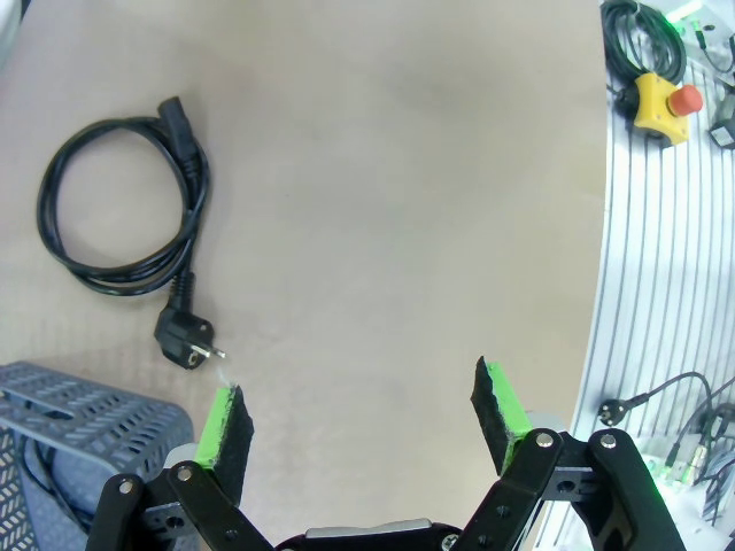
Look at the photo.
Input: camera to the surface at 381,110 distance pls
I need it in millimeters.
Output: About 293 millimeters.
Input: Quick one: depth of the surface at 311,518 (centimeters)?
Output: About 30.1 centimeters.
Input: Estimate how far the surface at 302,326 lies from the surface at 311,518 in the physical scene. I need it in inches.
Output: About 6.4 inches.
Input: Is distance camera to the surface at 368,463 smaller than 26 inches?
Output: Yes.
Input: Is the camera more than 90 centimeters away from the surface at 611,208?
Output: No.
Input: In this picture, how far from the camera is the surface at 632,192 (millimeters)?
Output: About 460 millimeters.
